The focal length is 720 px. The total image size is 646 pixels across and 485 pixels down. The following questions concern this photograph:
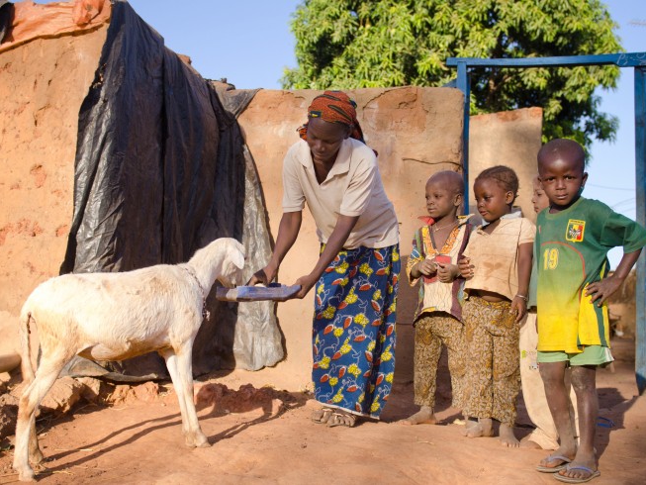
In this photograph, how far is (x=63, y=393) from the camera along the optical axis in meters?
4.34

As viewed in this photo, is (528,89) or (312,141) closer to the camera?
(312,141)

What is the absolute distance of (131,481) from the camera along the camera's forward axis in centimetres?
328

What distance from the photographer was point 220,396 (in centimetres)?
486

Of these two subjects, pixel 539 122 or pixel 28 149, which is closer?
pixel 28 149

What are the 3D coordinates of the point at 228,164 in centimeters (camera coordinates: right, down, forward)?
(-88, -72, 667)

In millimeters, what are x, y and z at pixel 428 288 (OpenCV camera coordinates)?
(701, 305, 4791)

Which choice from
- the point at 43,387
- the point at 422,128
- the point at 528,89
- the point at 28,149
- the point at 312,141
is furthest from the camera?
the point at 528,89

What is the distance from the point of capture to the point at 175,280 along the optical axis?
3918 millimetres

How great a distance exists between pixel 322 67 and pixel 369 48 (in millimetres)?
1550

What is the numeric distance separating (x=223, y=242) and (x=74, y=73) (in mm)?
1781

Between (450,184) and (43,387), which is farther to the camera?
(450,184)

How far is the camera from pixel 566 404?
3.82 m

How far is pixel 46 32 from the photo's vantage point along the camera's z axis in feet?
16.5

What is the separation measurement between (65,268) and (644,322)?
4887 millimetres

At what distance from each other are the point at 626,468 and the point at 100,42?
422cm

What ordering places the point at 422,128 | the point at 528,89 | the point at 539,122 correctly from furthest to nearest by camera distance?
the point at 528,89 → the point at 539,122 → the point at 422,128

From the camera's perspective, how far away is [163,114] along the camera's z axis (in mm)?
5643

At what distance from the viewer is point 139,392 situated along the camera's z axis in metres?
4.84

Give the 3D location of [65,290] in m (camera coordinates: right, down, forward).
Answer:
(-1.26, 0.23, 3.53)

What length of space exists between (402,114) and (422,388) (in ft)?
9.39

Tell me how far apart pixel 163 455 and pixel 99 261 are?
1563 millimetres

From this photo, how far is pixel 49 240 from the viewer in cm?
481
